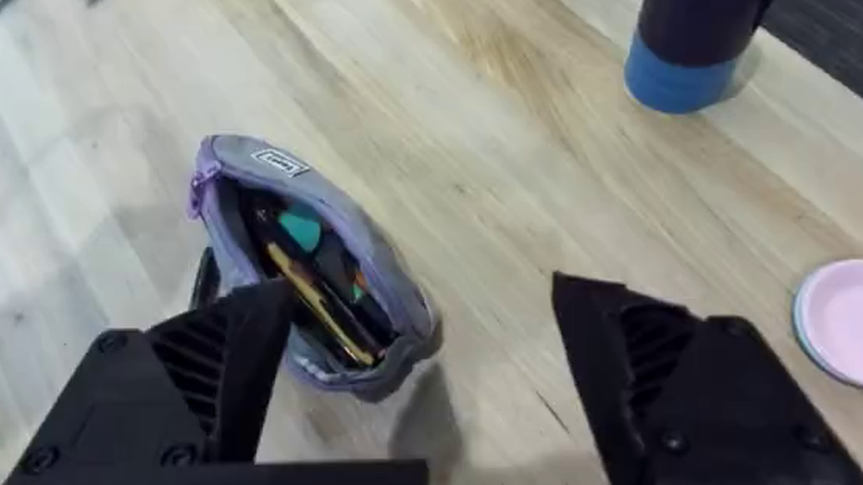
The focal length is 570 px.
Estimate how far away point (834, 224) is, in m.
0.38
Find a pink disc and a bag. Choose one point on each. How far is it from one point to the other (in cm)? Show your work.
Pink disc: at (852, 313), depth ≈ 35.5 cm
Bag: at (248, 170), depth ≈ 37.3 cm
Offset across the image ≈ 39.4 cm
Depth offset = 37.3 − 35.5 = 1.8 cm
Distance = √(offset across the image² + depth offset²) = √(39.4² + 1.8²) = 39.4 cm
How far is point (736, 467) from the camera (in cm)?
10.7
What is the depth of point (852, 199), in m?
0.39
